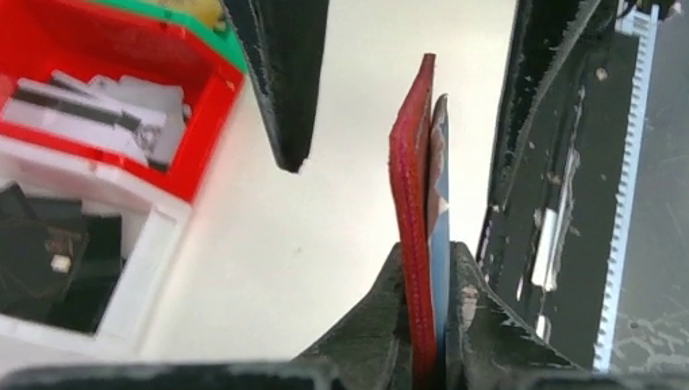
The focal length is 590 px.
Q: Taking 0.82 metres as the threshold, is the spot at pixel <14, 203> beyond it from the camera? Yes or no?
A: no
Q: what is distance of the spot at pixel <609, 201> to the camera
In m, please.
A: 0.506
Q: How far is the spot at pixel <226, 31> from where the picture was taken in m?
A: 0.543
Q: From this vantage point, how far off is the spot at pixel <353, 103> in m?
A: 0.534
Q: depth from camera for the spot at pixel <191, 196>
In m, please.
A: 0.473
